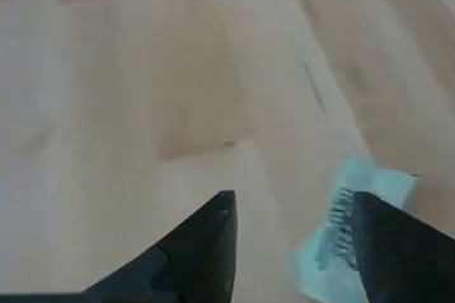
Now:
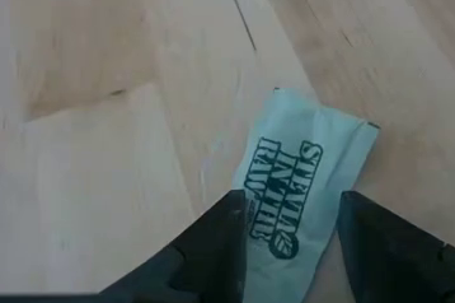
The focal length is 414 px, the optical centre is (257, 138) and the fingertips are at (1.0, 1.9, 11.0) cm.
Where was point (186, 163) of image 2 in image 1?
[282, 201]
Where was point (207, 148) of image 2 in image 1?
[296, 190]
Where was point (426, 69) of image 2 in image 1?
[451, 137]
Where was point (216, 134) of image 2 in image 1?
[304, 181]
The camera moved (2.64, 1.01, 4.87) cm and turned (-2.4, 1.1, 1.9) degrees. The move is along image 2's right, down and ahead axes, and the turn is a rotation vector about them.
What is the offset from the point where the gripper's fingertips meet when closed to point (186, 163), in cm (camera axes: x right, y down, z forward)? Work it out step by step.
Match in image 1: (282, 201)
Lens distortion: small
With the camera's turn undone = (282, 201) rotated by (2.4, -1.1, -1.9) degrees = (276, 183)
Shift in x = 276 - 186 = 90 px
Pixels from centre = 276 - 257 = 19 px
Depth = (focal length * move right - pixels from centre * move ahead) / shift = (414 * 2.64 - 19 * 4.87) / 90 = (1092.96 - 92.53) / 90 = 1000.43 / 90 = 11.1 cm
Right of the camera = (x - centre x) * depth / focal length = (186 - 257) * 11.1 / 414 = -1.9 cm
Down from the camera = (y - centre y) * depth / focal length = (163 - 138) * 11.1 / 414 = 0.7 cm
From the fingertips = (right, down, depth) - fingertips = (-1.9, 0.7, 11.1) - (1.0, 1.9, 11.0) = (-2.9, -1.2, 0.1) cm
Between the fingers? maybe
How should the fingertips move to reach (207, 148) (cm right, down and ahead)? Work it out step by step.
Match in image 1: (296, 190)
Lens distortion: small
With the camera's turn undone = (296, 190) rotated by (2.4, -1.1, -1.9) degrees = (289, 171)
Shift in x = 289 - 207 = 82 px
Pixels from centre = 289 - 257 = 32 px
Depth = (focal length * move right - pixels from centre * move ahead) / shift = (414 * 2.64 - 32 * 4.87) / 82 = (1092.96 - 155.84) / 82 = 937.12 / 82 = 11.4 cm
Right of the camera = (x - centre x) * depth / focal length = (207 - 257) * 11.4 / 414 = -1.4 cm
Down from the camera = (y - centre y) * depth / focal length = (148 - 138) * 11.4 / 414 = 0.3 cm
From the fingertips = (right, down, depth) - fingertips = (-1.4, 0.3, 11.4) - (1.0, 1.9, 11.0) = (-2.4, -1.6, 0.4) cm
Between the fingers? maybe
